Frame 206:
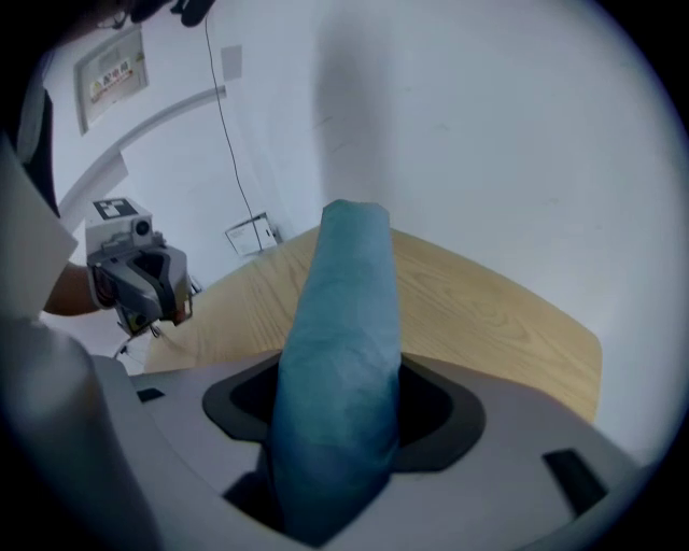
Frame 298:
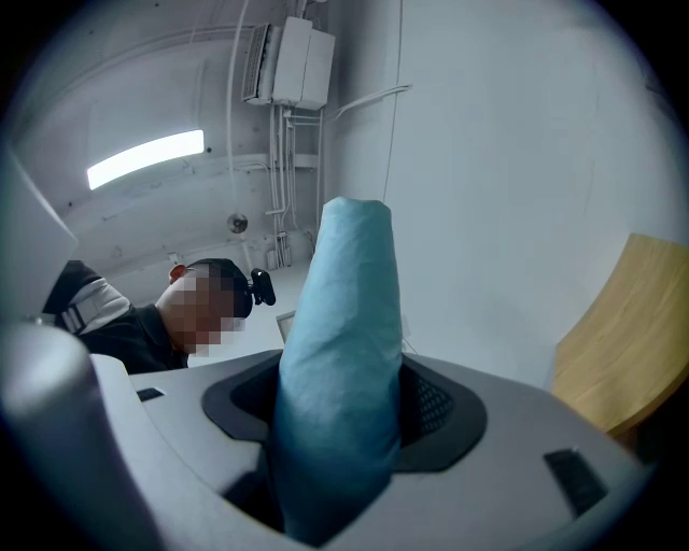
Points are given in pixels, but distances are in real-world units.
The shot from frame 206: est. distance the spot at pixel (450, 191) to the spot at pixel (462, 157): 5.6 centimetres
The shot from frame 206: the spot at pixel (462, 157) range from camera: 17.2 centimetres
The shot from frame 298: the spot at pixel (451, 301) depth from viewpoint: 92.9 centimetres
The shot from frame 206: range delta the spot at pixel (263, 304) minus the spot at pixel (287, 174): -34.8 centimetres
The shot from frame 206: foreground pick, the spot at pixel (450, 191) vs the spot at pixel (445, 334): The spot at pixel (445, 334)
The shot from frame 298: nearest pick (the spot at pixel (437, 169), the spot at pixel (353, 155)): The spot at pixel (437, 169)
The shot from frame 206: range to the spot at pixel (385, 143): 25.1 centimetres
